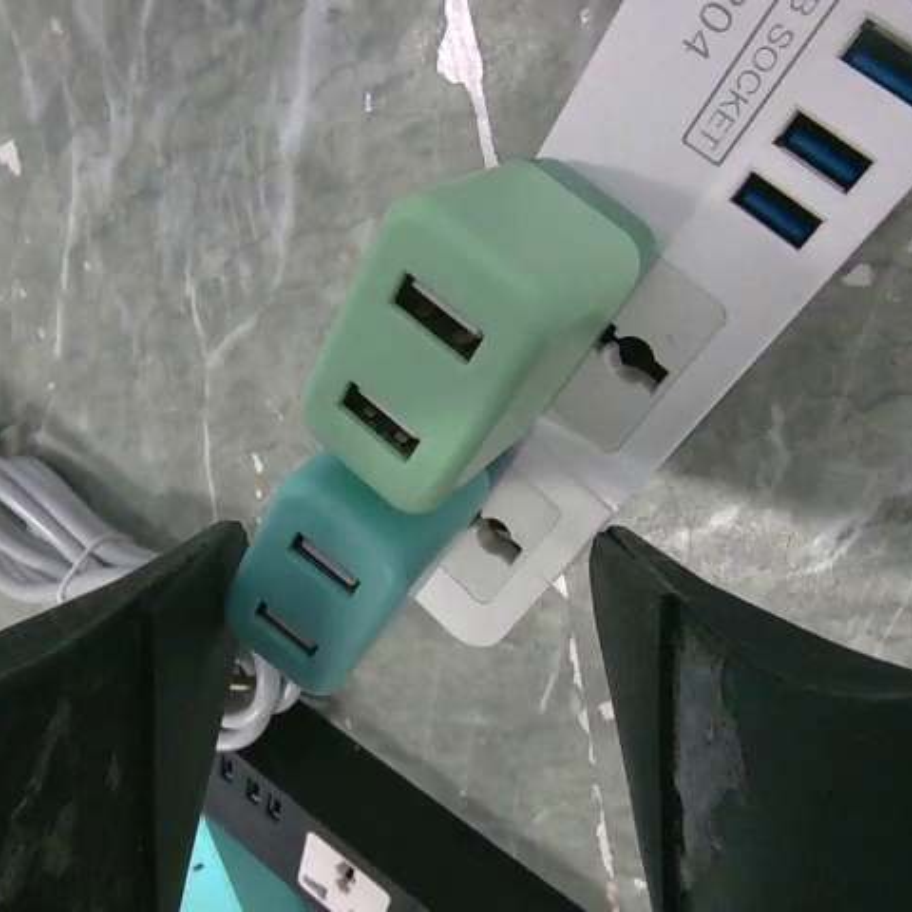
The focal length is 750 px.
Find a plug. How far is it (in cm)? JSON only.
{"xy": [333, 561], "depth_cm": 11.6}
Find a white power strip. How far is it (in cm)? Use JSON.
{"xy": [692, 94], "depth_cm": 10.6}
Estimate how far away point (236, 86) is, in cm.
18.9
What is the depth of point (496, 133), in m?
0.157
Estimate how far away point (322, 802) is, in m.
0.241
